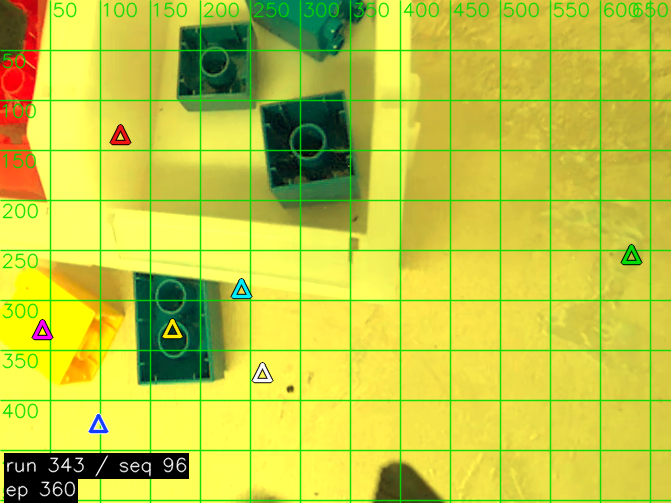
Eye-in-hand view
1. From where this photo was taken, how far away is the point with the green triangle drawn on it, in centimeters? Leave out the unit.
27.5
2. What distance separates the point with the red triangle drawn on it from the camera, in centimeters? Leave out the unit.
24.8
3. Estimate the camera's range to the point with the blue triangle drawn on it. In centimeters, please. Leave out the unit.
27.9
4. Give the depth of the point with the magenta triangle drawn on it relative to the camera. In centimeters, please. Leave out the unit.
25.2
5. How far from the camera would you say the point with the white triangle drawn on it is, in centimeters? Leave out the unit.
27.8
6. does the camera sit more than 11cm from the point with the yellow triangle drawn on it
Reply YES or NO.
YES
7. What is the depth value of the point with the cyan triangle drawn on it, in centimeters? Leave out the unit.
28.1
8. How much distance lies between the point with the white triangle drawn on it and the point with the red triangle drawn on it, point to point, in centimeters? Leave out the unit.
10.9
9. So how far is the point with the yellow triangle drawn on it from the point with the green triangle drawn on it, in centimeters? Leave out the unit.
17.3
